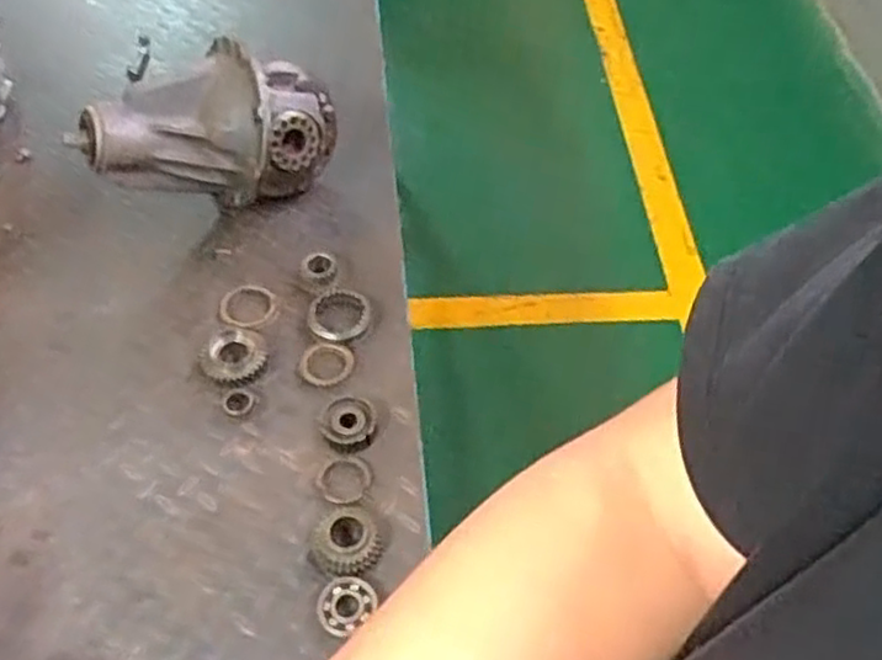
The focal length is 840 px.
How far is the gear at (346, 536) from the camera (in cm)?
75.8
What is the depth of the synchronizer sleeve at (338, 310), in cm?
92.4
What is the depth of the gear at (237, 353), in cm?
88.4
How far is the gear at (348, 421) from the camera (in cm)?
84.8
